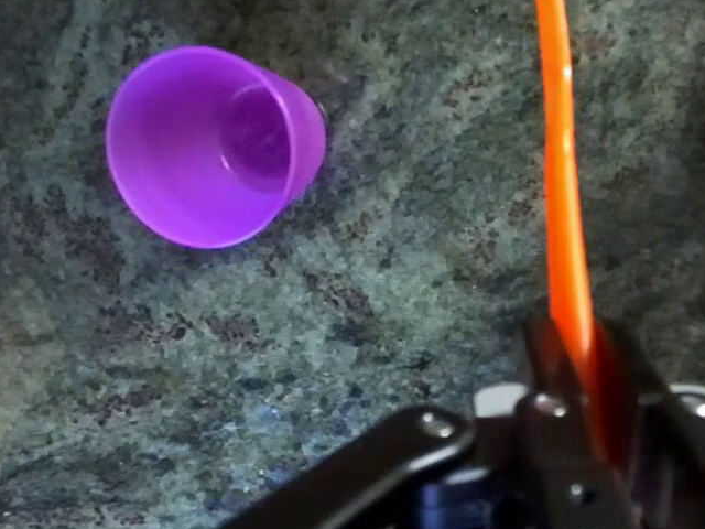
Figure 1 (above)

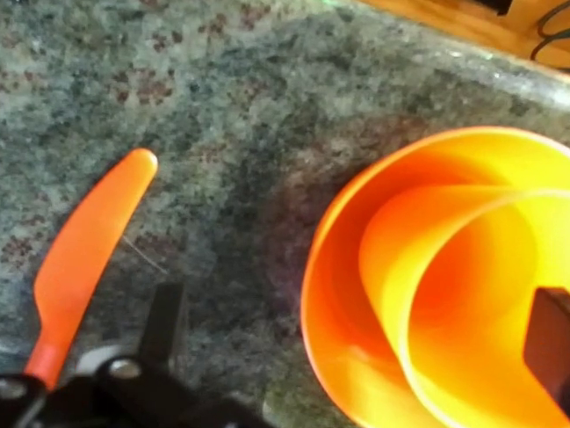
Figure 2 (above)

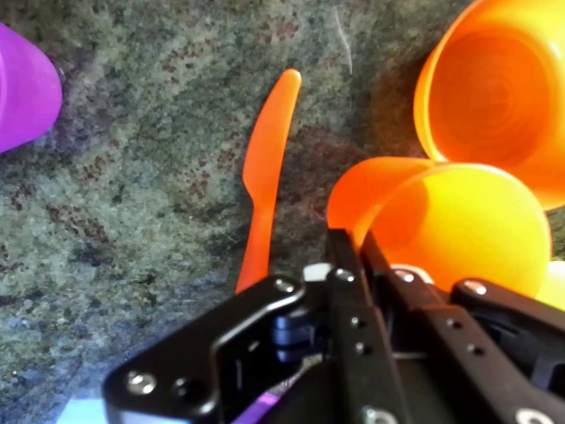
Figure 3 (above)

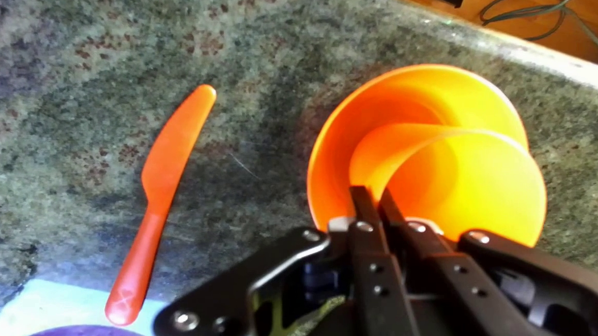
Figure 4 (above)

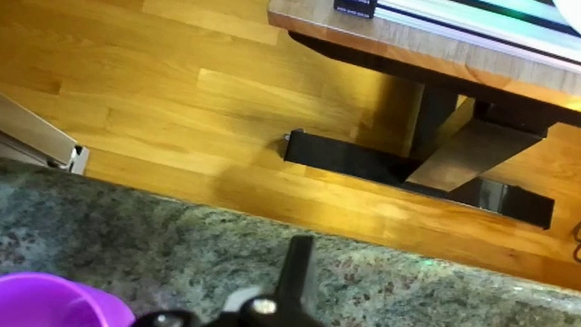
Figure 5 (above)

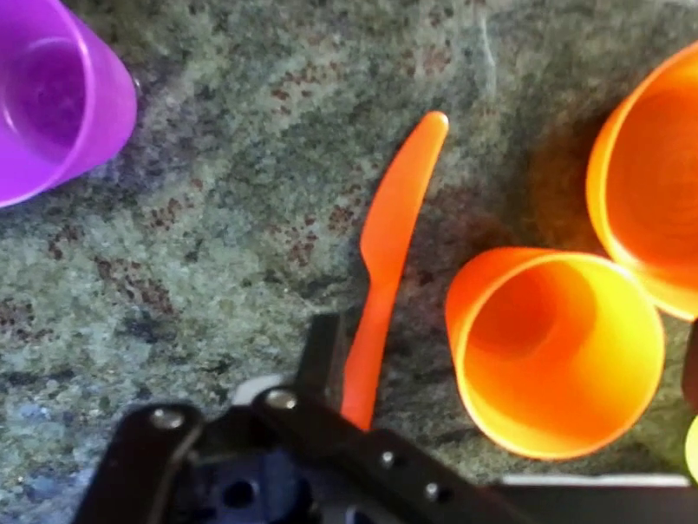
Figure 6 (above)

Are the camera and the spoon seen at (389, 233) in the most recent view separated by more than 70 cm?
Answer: No
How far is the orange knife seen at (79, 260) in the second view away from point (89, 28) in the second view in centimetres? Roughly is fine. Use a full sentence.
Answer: The estimated distance from point (89, 28) in the second view to the orange knife seen at (79, 260) in the second view is 9 cm.
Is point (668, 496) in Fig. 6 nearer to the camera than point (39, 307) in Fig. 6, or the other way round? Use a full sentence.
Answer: Of point (39, 307) in Fig. 6 and point (668, 496) in Fig. 6, the lower depth value goes to point (668, 496) in Fig. 6.
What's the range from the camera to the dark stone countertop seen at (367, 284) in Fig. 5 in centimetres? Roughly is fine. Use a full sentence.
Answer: The camera sees the dark stone countertop seen at (367, 284) in Fig. 5 at a depth of 34 cm.
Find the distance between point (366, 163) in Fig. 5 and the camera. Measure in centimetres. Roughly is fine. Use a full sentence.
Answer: The estimated depth of point (366, 163) in Fig. 5 from the camera is 114 cm.
